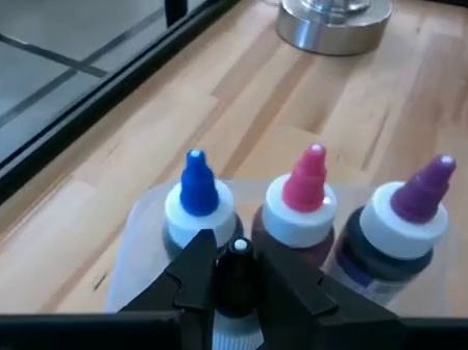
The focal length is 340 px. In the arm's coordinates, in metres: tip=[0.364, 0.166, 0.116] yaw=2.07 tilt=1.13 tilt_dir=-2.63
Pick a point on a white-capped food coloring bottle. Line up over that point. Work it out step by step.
White-capped food coloring bottle: at (237, 276)
Where the gripper would land: (240, 250)
Error right in the image ≈ -0.002 m
Error up in the image ≈ -0.015 m
Image right, in the arm's axes = (cos(yaw), sin(yaw)) = (cos(2.07), sin(2.07)) = (-0.479, 0.878)
Image up, in the arm's axes = (-sin(yaw), cos(yaw)) = (-0.878, -0.479)
Move = error right * image right + error up * image up = -0.002 * (-0.479, 0.878) + (-0.015) * (-0.878, -0.479) = (0.014, 0.005) m
New position = tip + move = (0.364, 0.166) + (0.014, 0.005) = (0.378, 0.171) m
Distance to move = sqrt(0.014^2 + 0.005^2) = 0.015 m
Lined up before moving (within 0.02 m)? 0.015 < 0.02, so yes
